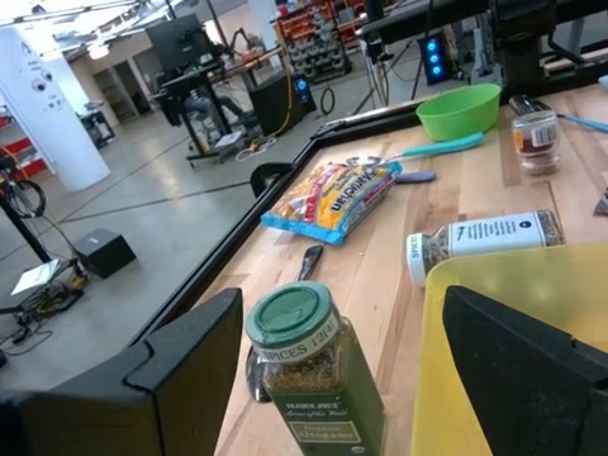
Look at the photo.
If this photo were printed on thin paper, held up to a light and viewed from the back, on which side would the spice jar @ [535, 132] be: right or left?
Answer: left
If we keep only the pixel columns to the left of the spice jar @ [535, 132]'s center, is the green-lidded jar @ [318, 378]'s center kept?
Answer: yes
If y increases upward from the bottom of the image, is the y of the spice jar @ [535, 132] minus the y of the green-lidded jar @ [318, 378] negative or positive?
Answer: positive
